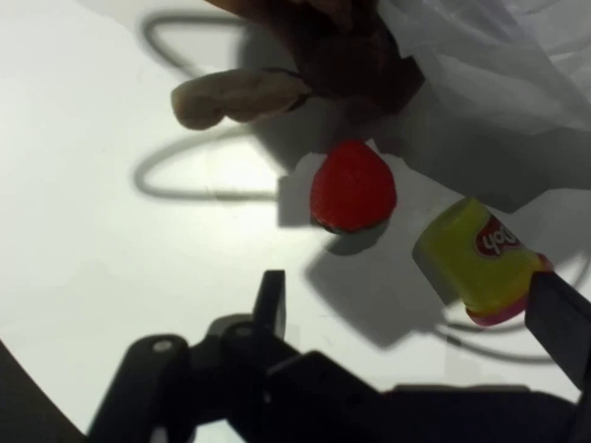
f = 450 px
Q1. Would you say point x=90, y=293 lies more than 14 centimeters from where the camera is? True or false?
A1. true

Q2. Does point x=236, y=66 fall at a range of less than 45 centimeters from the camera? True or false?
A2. true

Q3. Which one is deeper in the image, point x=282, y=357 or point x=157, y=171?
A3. point x=157, y=171

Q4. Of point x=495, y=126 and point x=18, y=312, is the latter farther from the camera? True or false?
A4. true

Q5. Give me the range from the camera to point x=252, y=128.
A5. 25.0 centimeters

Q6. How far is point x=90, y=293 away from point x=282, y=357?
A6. 21.7 centimeters

